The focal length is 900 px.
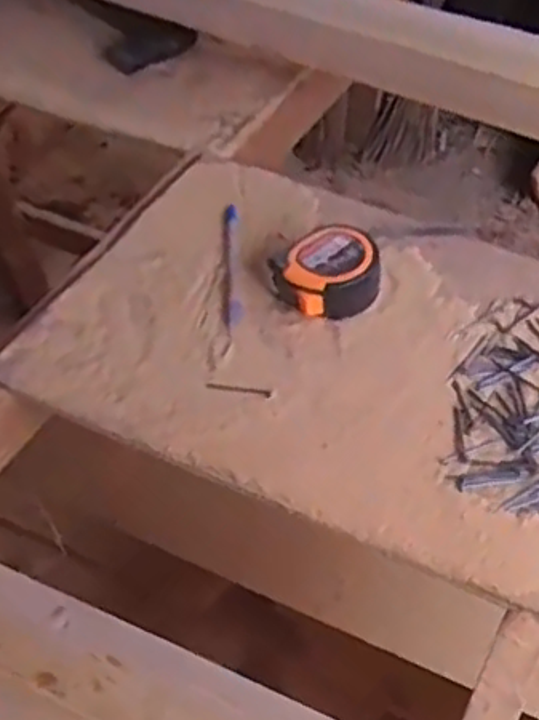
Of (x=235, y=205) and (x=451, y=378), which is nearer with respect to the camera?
(x=451, y=378)

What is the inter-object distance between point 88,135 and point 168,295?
1558 mm

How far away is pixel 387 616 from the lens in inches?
54.36

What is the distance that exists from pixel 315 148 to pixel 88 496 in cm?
112.5

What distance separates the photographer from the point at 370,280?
68.9cm

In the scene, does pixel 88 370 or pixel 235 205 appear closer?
pixel 88 370

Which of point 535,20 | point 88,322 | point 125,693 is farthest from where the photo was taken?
point 535,20

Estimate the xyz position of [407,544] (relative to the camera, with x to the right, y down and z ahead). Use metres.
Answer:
(0.088, 0.119, 0.565)

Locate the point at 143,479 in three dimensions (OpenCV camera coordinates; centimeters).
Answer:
(-18.7, 18.0, 136.3)

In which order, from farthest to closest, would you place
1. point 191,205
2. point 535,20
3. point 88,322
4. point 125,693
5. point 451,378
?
point 535,20 → point 191,205 → point 88,322 → point 451,378 → point 125,693

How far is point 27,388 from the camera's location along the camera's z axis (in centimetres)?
68.6

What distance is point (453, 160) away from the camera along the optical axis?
215.5 cm

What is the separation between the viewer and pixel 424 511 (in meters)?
0.574

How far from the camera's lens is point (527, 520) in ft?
1.840

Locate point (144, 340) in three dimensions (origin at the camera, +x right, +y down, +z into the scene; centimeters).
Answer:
(-9.3, -1.3, 70.7)

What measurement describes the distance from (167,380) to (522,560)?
292mm

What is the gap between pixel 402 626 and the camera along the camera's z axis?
1.380 m

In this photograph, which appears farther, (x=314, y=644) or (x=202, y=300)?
(x=314, y=644)

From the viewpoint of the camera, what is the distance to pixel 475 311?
69.2 centimetres

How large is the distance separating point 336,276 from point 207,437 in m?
0.160

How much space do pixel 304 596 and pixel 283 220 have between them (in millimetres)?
797

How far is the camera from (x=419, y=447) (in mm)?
602

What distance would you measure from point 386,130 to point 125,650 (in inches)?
75.97
